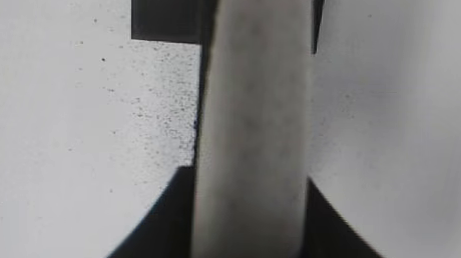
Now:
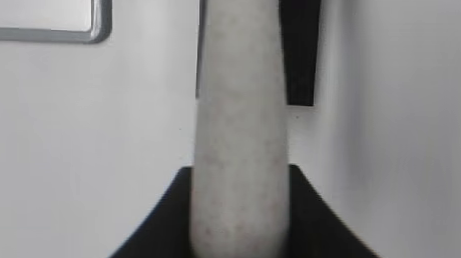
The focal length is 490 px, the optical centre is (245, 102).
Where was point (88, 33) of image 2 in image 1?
out of view
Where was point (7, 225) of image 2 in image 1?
out of view
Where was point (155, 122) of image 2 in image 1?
[65, 69]
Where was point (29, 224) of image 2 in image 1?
out of view
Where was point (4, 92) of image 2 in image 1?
out of view
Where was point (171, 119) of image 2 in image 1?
[90, 66]
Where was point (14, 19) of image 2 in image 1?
out of view
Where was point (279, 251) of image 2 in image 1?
on the gripper
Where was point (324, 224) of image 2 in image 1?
on the gripper
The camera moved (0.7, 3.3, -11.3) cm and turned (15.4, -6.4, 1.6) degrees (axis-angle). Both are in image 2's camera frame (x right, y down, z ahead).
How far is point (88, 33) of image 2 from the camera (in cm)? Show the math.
In image 1: out of view, so can't triangulate
Depth ≈ 32.0 cm
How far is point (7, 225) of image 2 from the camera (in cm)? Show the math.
In image 1: out of view, so can't triangulate
Depth ≈ 34.7 cm
